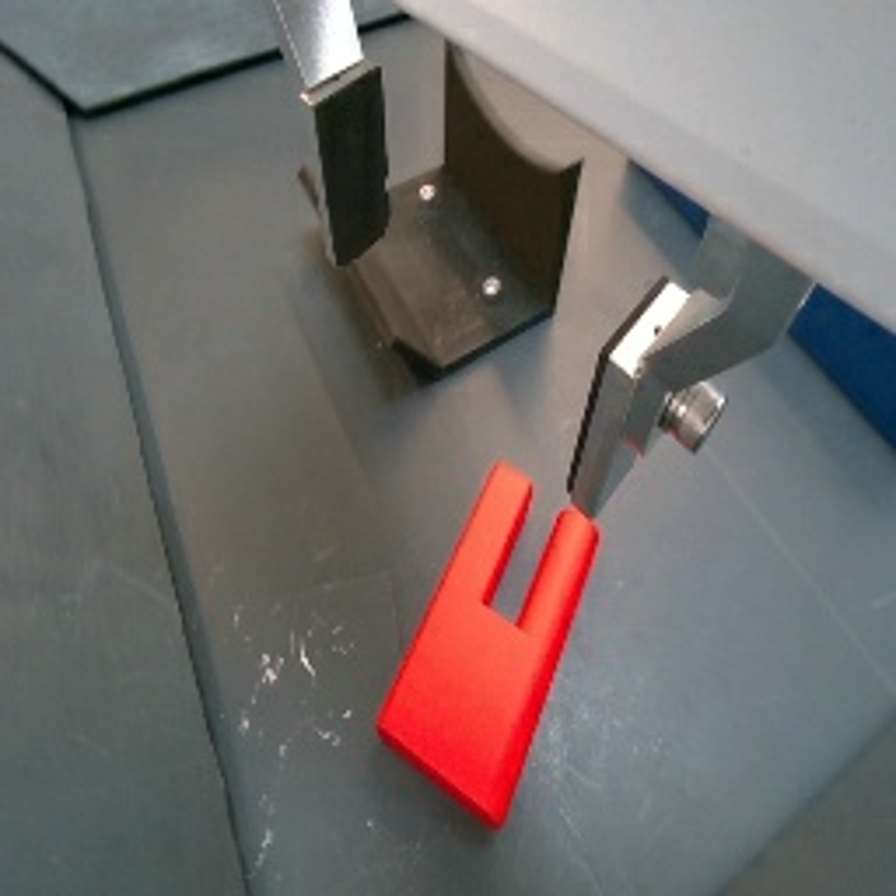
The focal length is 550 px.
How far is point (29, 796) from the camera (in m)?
0.157
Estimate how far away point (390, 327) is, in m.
0.260
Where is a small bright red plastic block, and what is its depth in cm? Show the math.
Location: (463, 705)
Edges: (424, 619), (553, 663)
Span in pixels = √((553 − 424)² + (663 − 619)²) = 136 px
Physical span ≈ 5.1 cm
Depth = focal length × physical span ÷ span in pixels = 550 × 5.1 ÷ 136 = 20.6 cm
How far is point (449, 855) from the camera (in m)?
0.196
